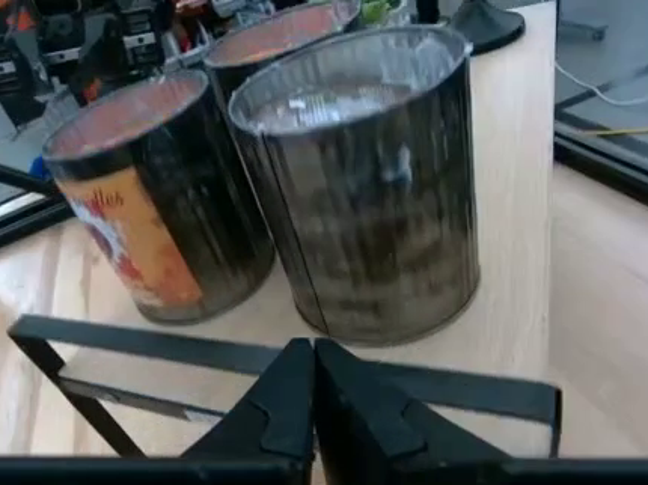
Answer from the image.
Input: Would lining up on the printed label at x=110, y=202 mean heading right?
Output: No
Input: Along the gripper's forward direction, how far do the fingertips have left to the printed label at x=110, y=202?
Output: It's 8.7 centimetres.
